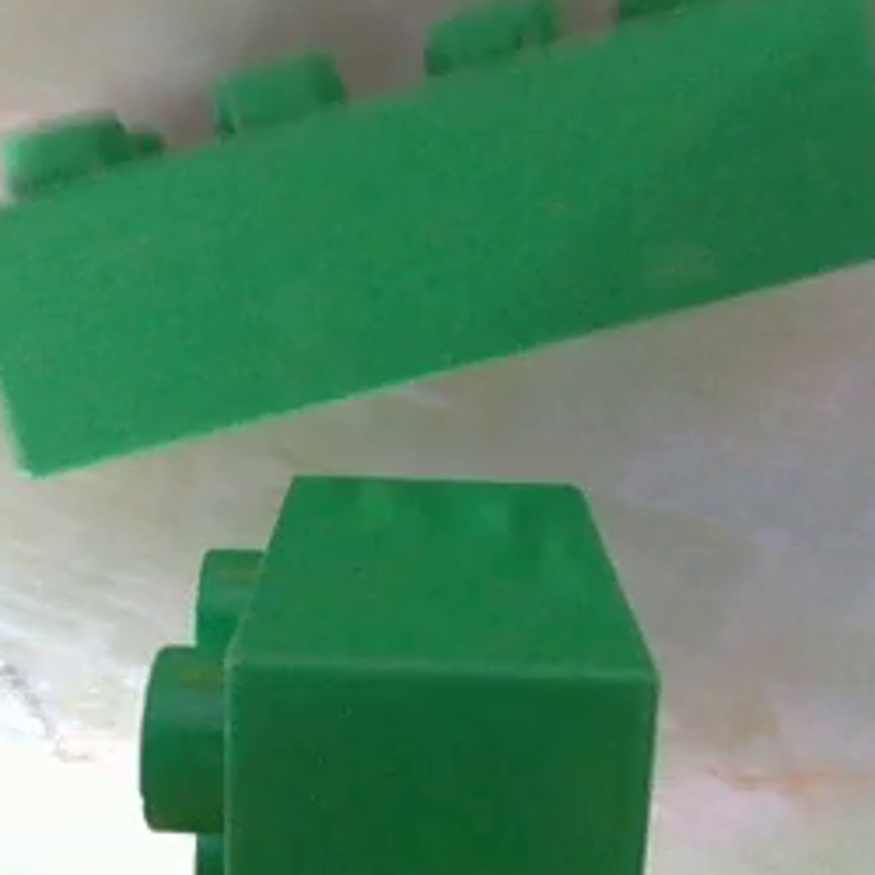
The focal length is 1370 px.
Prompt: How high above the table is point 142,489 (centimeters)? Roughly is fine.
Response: 0

